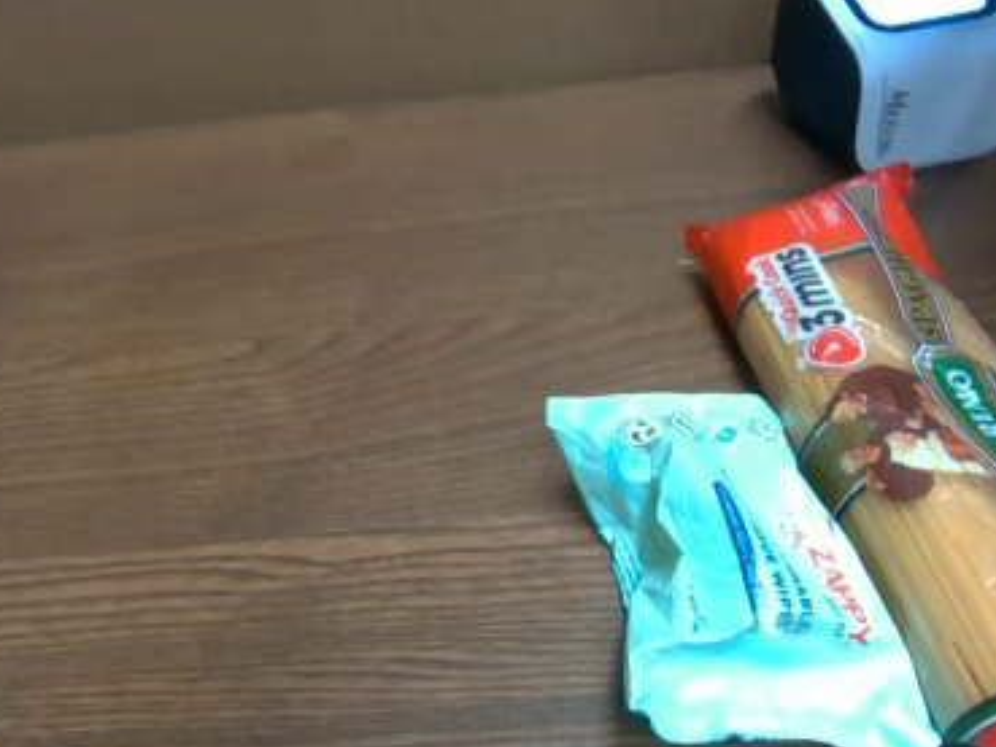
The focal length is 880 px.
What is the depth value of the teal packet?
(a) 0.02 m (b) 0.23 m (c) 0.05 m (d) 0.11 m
(b)
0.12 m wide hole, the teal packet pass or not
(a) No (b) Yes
(b)
